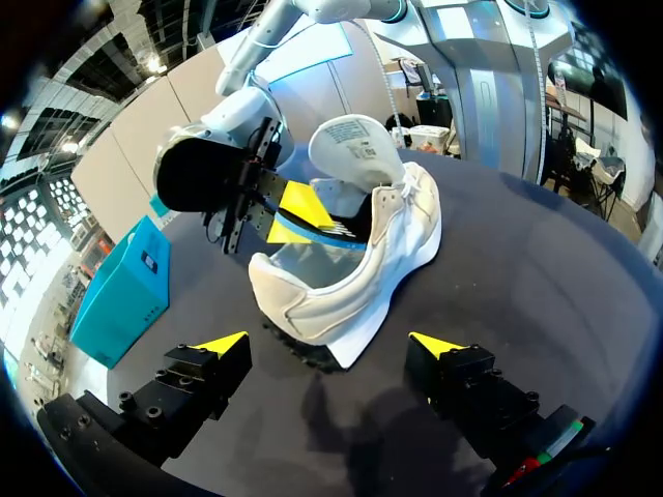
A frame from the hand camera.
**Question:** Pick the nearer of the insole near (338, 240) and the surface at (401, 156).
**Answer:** The insole near (338, 240), it seems.

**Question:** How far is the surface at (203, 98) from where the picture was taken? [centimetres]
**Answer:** Somewhere near 142.8 centimetres.

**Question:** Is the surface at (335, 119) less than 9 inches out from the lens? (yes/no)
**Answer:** yes

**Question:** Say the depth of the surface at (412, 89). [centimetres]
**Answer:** It's roughly 205.0 centimetres from the lens.

